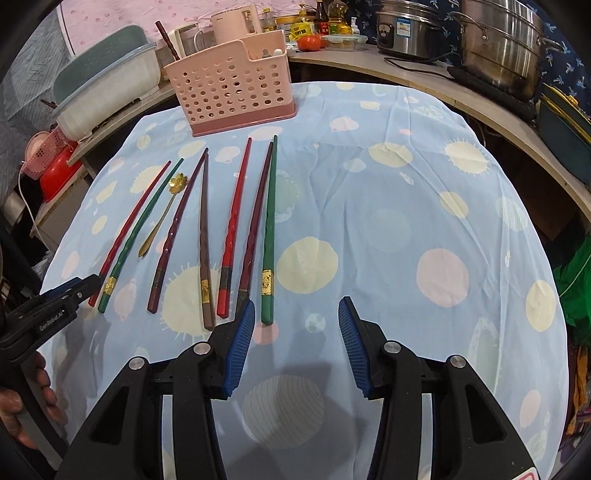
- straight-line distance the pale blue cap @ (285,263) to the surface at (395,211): Not in the image.
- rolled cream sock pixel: No rolled cream sock in view.
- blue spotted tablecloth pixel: (388,222)
